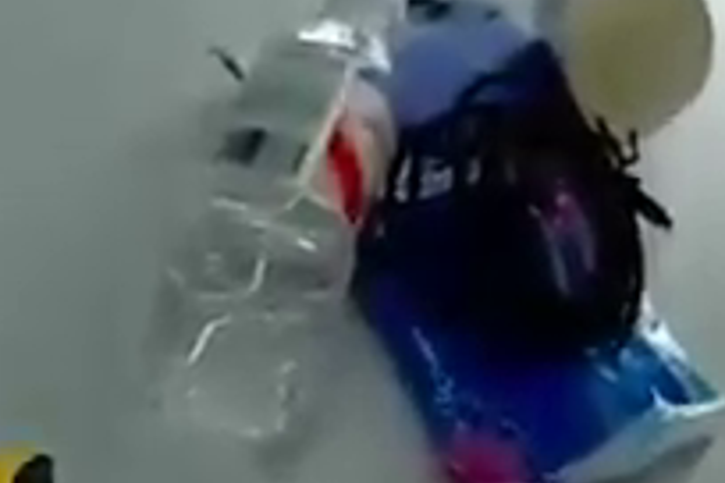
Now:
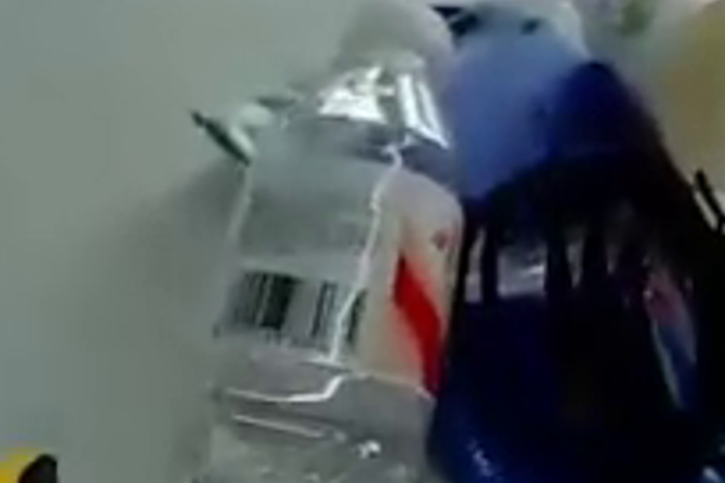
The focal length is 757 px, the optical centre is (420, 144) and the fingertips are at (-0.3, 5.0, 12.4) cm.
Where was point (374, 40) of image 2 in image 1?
[350, 0]
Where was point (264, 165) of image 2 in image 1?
[252, 74]
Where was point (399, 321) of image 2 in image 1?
[330, 170]
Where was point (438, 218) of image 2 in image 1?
[372, 111]
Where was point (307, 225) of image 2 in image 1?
[274, 100]
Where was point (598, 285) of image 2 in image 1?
[499, 192]
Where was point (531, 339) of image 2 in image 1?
[443, 231]
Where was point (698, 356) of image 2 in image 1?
[595, 268]
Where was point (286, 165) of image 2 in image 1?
[265, 66]
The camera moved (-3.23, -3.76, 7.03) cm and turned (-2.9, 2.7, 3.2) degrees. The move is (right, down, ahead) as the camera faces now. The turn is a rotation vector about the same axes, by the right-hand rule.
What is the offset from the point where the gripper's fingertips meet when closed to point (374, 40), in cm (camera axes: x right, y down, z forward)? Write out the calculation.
Match in image 1: (350, 0)
Lens distortion: small
Without the rotation = (350, 0) rotated by (2.9, -2.7, -3.2) degrees = (304, -36)
Parallax in y = -36 - 40 = -76 px
Pixels from centre = -36 - 144 = -180 px
Depth = (focal length * move down - pixels from centre * move ahead) / parallax = (757 * (-3.76) - (-180) * 7.03) / (-76) = (-2846.32 - (-1265.4)) / (-76) = -1580.92 / (-76) = 20.8 cm
Right of the camera = (x - centre x) * depth / focal length = (374 - 420) * 20.8 / 757 = -1.3 cm
Down from the camera = (y - centre y) * depth / focal length = (40 - 144) * 20.8 / 757 = -2.9 cm
From the fingertips = (right, down, depth) - fingertips = (-1.3, -2.9, 20.8) - (-0.3, 5.0, 12.4) = (-1.0, -7.9, 8.4) cm
Between the fingers? no
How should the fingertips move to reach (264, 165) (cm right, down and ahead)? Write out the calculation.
Match in image 1: (252, 74)
Lens distortion: small
Without the rotation = (252, 74) rotated by (2.9, -2.7, -3.2) degrees = (208, 45)
Parallax in y = 45 - 165 = -120 px
Pixels from centre = 45 - 144 = -99 px
Depth = (focal length * move down - pixels from centre * move ahead) / parallax = (757 * (-3.76) - (-99) * 7.03) / (-120) = (-2846.32 - (-695.97)) / (-120) = -2150.35 / (-120) = 17.9 cm
Right of the camera = (x - centre x) * depth / focal length = (264 - 420) * 17.9 / 757 = -3.7 cm
Down from the camera = (y - centre y) * depth / focal length = (165 - 144) * 17.9 / 757 = 0.5 cm
From the fingertips = (right, down, depth) - fingertips = (-3.7, 0.5, 17.9) - (-0.3, 5.0, 12.4) = (-3.4, -4.5, 5.5) cm
Between the fingers? no
